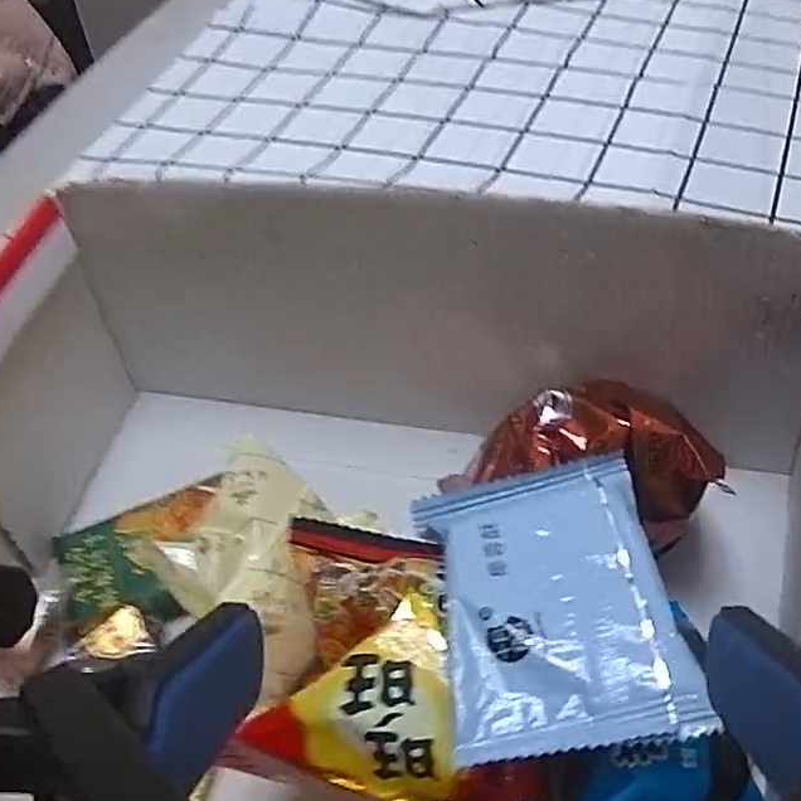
**I need the width of the light blue snack packet. I need it in m.**
0.05m.

